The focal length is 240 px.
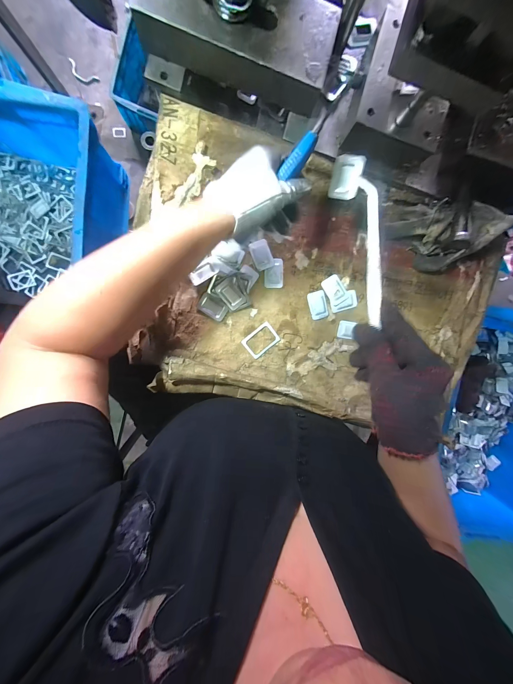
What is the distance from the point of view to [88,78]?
0.965 m

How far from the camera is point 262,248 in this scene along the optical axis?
0.326m

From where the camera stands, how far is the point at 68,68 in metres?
0.944

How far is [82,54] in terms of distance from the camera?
0.963 metres

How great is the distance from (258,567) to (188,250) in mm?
253

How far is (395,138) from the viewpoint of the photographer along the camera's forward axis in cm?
27.6

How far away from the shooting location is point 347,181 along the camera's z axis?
25.8 centimetres

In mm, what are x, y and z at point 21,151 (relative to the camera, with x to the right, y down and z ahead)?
(-468, -380, 472)

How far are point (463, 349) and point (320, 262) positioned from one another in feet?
0.866

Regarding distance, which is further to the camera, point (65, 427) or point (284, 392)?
point (284, 392)

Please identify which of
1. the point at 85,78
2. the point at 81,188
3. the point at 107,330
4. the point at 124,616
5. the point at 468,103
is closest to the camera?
the point at 124,616

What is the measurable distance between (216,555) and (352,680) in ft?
0.383

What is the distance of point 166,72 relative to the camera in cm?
27.0

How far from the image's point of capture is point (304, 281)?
0.343 meters

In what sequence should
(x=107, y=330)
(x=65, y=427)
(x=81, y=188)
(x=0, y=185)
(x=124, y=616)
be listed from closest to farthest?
(x=124, y=616) → (x=65, y=427) → (x=107, y=330) → (x=81, y=188) → (x=0, y=185)

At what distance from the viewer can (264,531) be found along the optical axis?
179 millimetres

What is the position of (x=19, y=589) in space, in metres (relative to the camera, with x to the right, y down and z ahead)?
(-0.113, 0.118, 0.113)

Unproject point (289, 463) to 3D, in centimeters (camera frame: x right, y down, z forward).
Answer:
(3.2, 11.9, 23.2)

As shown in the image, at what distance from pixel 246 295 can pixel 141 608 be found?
293 millimetres

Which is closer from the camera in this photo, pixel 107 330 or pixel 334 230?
pixel 107 330

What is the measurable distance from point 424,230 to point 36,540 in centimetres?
48.0

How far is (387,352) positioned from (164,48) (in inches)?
15.95

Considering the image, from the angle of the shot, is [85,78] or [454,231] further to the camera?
[85,78]
